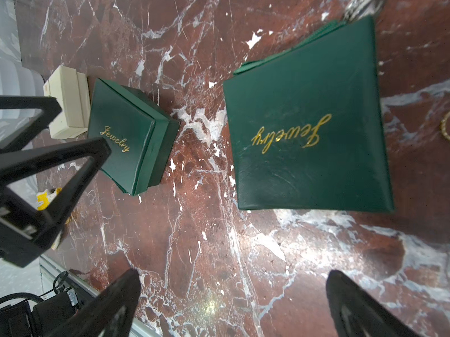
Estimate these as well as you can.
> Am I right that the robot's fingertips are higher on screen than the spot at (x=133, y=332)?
Yes.
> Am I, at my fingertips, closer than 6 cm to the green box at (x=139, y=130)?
No.
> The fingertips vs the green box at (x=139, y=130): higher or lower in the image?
Lower.
